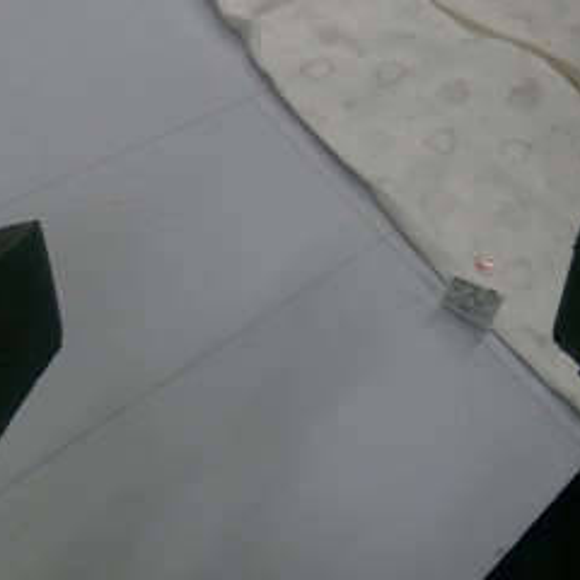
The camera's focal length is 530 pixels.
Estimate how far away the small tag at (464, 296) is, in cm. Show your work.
True span ≈ 1.9 cm
Opposite edges: (447, 288), (497, 313)
Span in pixels = √((497 - 447)² + (313 - 288)²) = 56 px
Depth = focal length × true span / span in pixels = 530 × 1.9 / 56 = 18.0 cm
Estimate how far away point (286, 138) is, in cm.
23.3
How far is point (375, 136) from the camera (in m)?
0.23
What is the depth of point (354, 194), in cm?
22.3
